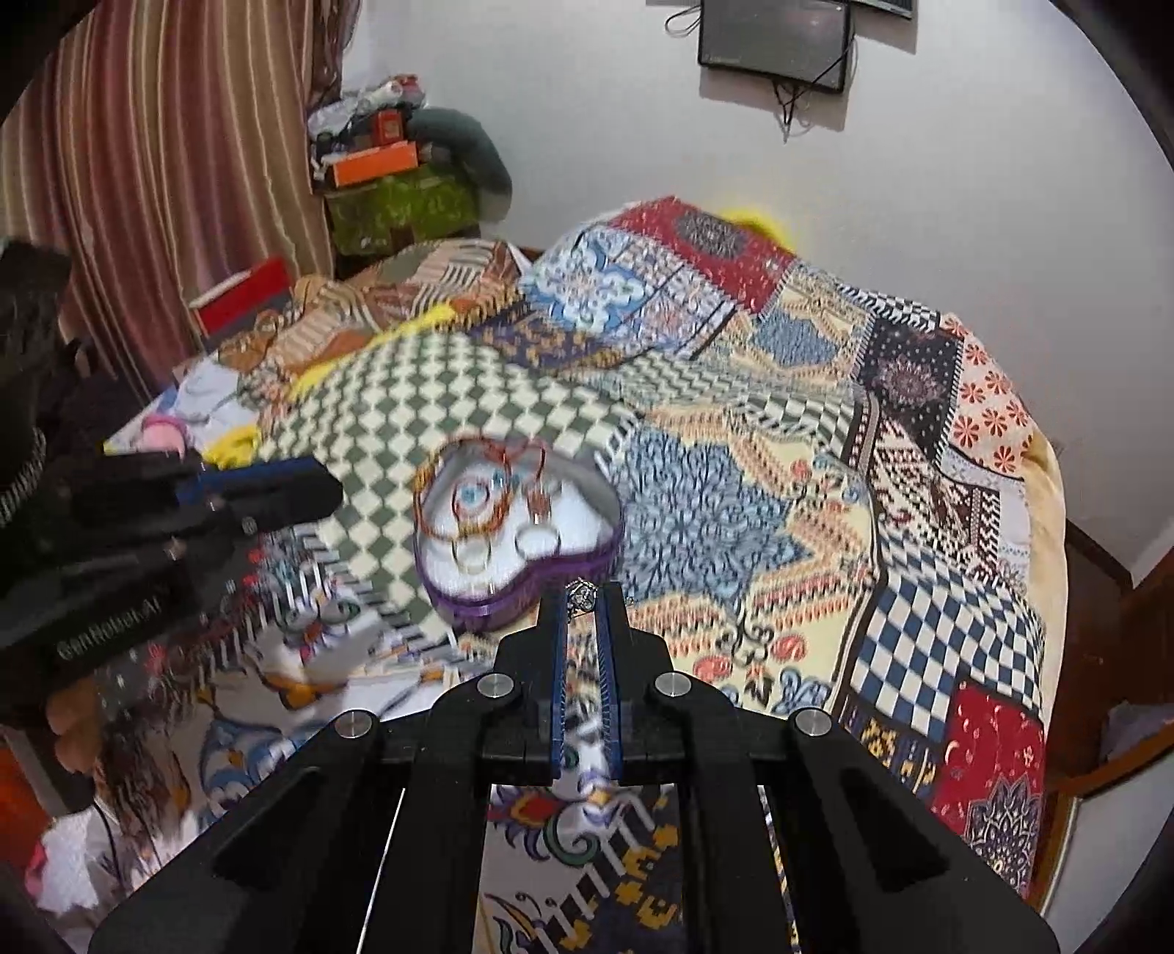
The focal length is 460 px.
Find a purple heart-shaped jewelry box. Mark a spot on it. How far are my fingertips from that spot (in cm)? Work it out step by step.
Where the fingertips would meet: pixel (576, 609), depth: about 12.9 cm
Purple heart-shaped jewelry box: pixel (513, 595), depth: about 19.2 cm
Forward = object depth - fingertip depth = 19.2 - 12.9 = 6.3 cm
Right of the fingertips: about -2.7 cm
Down from the fingertips: about 1.2 cm
Distance = sqrt(forward^2 + right^2 + down^2) = sqrt(6.3^2 + (-2.7)^2 + 1.2^2) = 7.0 cm
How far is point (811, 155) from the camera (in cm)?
85.0
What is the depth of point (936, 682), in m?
0.172
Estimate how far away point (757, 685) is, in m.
0.163
